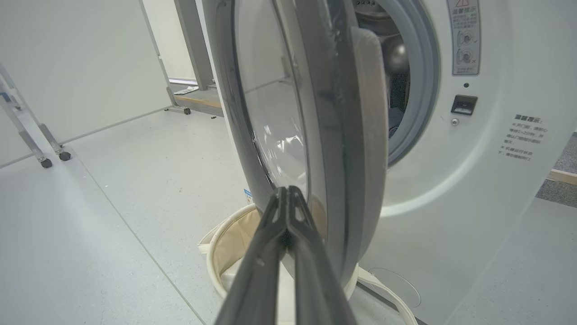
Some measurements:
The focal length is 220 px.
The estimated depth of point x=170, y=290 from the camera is 591 mm.
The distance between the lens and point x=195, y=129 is 1643 mm.
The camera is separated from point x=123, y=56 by 1719 mm.
